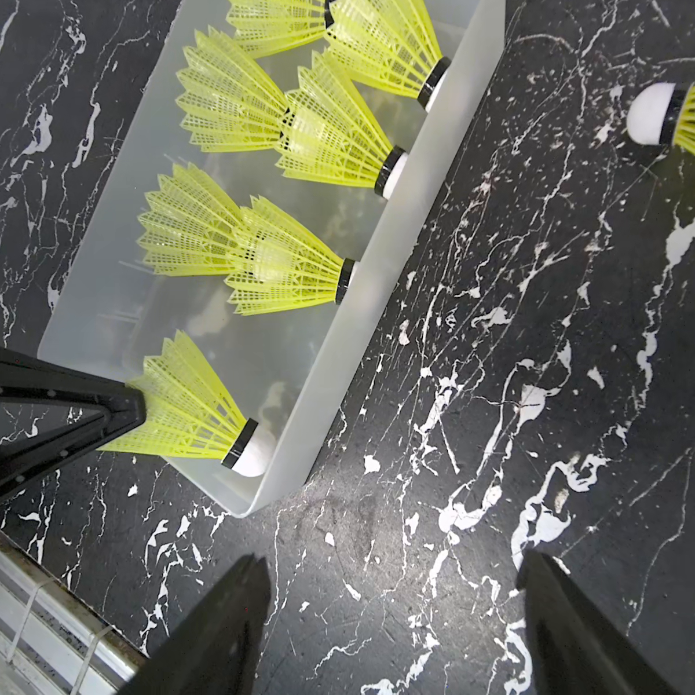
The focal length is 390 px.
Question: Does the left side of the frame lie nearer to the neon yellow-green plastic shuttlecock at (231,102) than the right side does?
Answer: yes

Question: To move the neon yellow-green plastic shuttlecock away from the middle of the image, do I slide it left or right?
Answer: left

